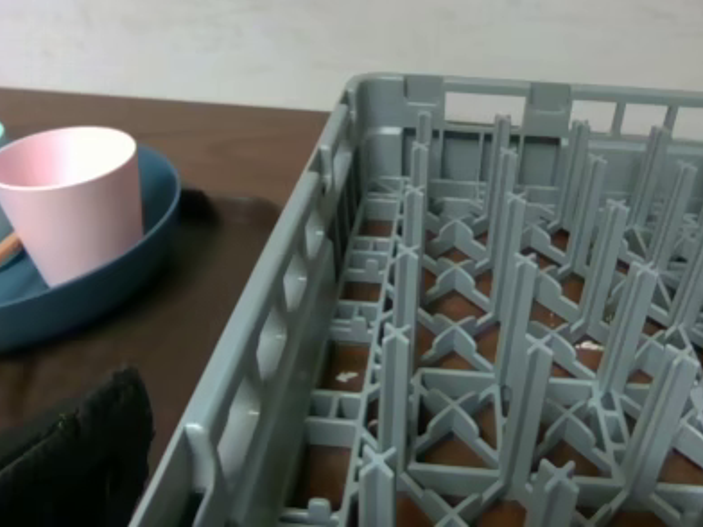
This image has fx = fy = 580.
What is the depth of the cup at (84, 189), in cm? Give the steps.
True size ≈ 7.2 cm
Endpoints: (13, 225), (136, 164)
Size in pixels = √((136 − 13)² + (225 − 164)²) = 137 px
Depth = focal length × true size / size in pixels = 580 × 7.2 / 137 = 30.5 cm
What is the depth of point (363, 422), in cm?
26.8
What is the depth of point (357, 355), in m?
0.323
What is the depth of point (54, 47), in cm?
62.3
